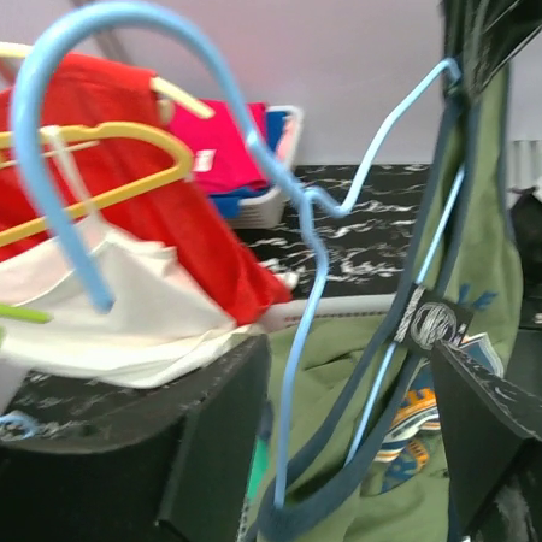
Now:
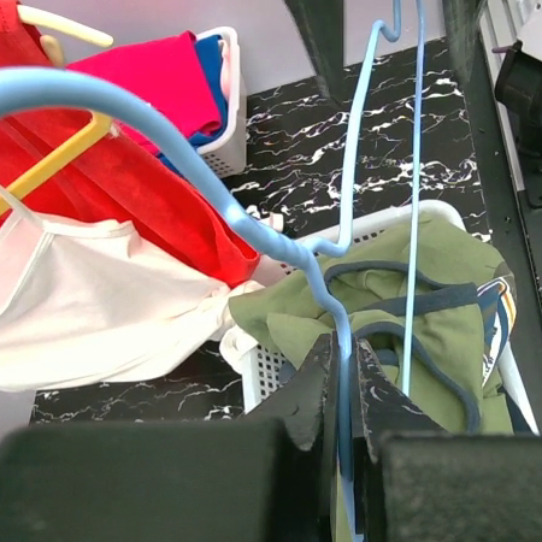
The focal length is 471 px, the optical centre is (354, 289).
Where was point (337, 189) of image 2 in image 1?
[351, 265]
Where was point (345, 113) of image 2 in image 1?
[375, 203]
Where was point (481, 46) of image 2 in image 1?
[505, 179]
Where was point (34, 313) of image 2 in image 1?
[67, 302]
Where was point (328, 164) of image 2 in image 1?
[349, 242]
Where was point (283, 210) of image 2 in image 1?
[299, 270]
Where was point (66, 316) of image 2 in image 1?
[92, 311]
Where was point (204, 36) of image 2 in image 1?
[274, 109]
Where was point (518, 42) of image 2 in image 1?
[534, 187]
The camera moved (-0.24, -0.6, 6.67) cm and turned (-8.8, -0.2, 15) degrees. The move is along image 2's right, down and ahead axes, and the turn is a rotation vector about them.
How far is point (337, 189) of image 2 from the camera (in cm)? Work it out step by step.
In image 1: (351, 265)
Lens distortion: small
Without the rotation = (351, 265) rotated by (8.8, 0.2, -15) degrees = (337, 194)
Parallax in y = 194 - 189 = 5 px, too small to triangulate
Depth ~ 69.4 cm
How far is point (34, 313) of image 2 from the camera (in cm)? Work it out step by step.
In image 1: (67, 302)
Lens distortion: small
Without the rotation = (67, 302) rotated by (8.8, 0.2, -15) degrees = (74, 304)
Parallax in x = 74 - 34 = 40 px
Pixels from centre = 74 - 354 = -280 px
Depth = (focal length * move right - pixels from centre * move ahead) / parallax = (471 * (-0.24) - (-280) * 6.67) / 40 = (-113.04 - (-1867.6)) / 40 = 1754.56 / 40 = 43.9 cm
